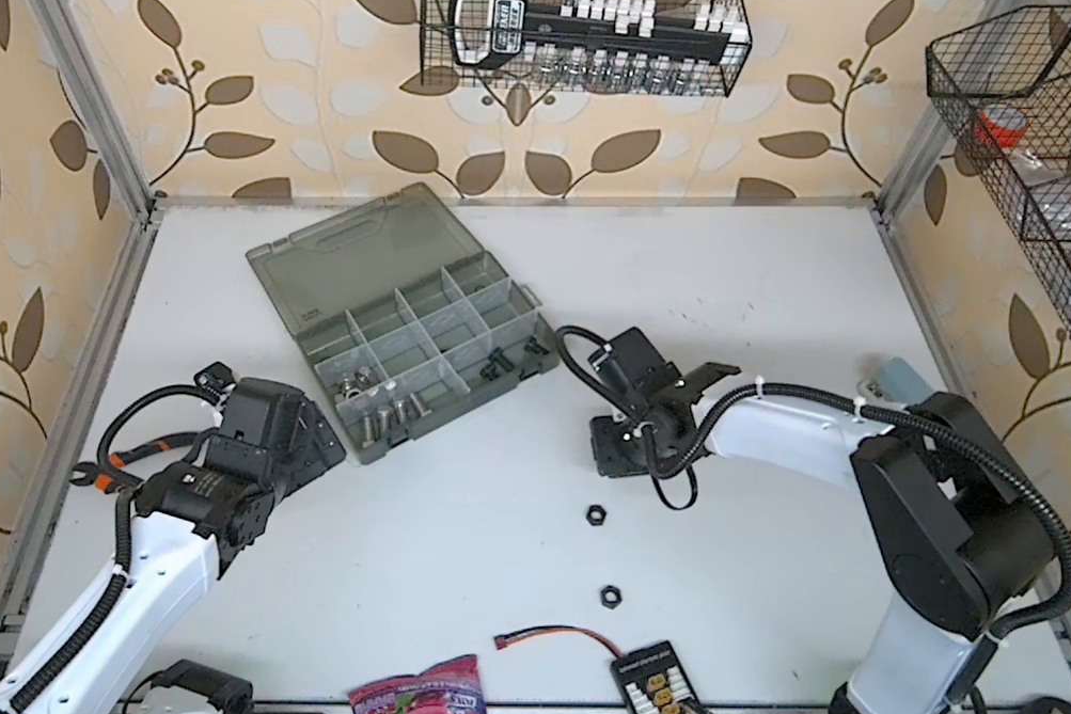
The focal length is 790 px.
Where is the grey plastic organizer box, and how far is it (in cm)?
(400, 317), 108.2 cm
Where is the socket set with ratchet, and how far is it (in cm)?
(573, 41), 85.0 cm
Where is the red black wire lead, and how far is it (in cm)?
(500, 639), 82.4 cm
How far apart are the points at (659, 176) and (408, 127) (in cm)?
39.8
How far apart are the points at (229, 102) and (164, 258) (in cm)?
25.6
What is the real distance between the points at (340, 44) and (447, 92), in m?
0.16
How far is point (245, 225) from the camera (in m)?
1.21
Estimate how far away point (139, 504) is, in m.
0.57
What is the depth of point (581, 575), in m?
0.91
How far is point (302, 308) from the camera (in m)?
1.08
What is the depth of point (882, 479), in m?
0.49
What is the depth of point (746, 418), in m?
0.64
